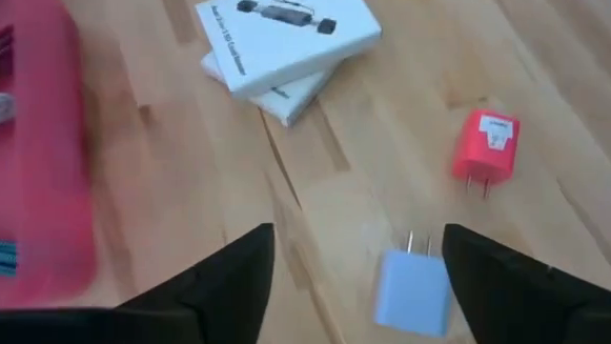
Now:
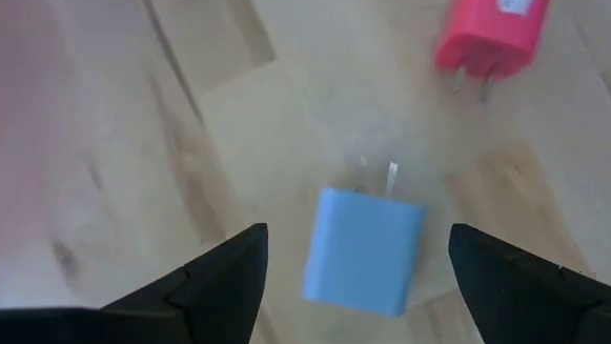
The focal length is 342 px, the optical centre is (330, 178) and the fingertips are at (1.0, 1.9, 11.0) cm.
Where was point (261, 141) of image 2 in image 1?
[340, 221]
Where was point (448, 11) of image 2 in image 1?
[457, 146]
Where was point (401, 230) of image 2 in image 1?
[440, 277]
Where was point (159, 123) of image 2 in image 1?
[272, 209]
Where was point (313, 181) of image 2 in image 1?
[376, 247]
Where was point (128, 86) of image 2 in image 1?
[252, 184]
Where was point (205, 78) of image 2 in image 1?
[303, 180]
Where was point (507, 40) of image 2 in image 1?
[495, 164]
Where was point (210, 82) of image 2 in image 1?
[307, 182]
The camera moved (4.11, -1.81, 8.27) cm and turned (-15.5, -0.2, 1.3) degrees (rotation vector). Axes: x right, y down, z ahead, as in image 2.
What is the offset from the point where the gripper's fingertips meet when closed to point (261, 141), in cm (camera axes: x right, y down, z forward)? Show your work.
In image 1: (340, 221)
Lens distortion: small
Corrected for the turn = (340, 221) rotated by (15.5, 0.2, -1.3) degrees = (341, 128)
Disparity in x = 341 - 261 = 80 px
Pixels from centre = 341 - 330 = 11 px
Depth = (focal length * move right - pixels from centre * move ahead) / disparity = (342 * 4.11 - 11 * 8.27) / 80 = (1405.62 - 90.97) / 80 = 1314.65 / 80 = 16.4 cm
Right of the camera = (x - centre x) * depth / focal length = (261 - 330) * 16.4 / 342 = -3.3 cm
Down from the camera = (y - centre y) * depth / focal length = (141 - 178) * 16.4 / 342 = -1.8 cm
Offset = (right, down, depth) - fingertips = (-3.3, -1.8, 16.4) - (1.0, 1.9, 11.0) = (-4.3, -3.7, 5.4) cm
Would closing now pinch that exact spot? no
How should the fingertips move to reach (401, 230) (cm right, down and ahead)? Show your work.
In image 1: (440, 277)
Lens distortion: small
Corrected for the turn = (440, 277) rotated by (15.5, 0.2, -1.3) degrees = (438, 180)
Disparity in y = 180 - 230 = -50 px
Pixels from centre = 180 - 178 = 2 px
Depth = (focal length * move down - pixels from centre * move ahead) / disparity = (342 * (-1.81) - 2 * 8.27) / (-50) = (-619.02 - 16.54) / (-50) = -635.56 / (-50) = 12.7 cm
Right of the camera = (x - centre x) * depth / focal length = (401 - 330) * 12.7 / 342 = 2.6 cm
Down from the camera = (y - centre y) * depth / focal length = (230 - 178) * 12.7 / 342 = 1.9 cm
Offset = (right, down, depth) - fingertips = (2.6, 1.9, 12.7) - (1.0, 1.9, 11.0) = (1.6, 0.0, 1.7) cm
Would closing now pinch that exact spot? no
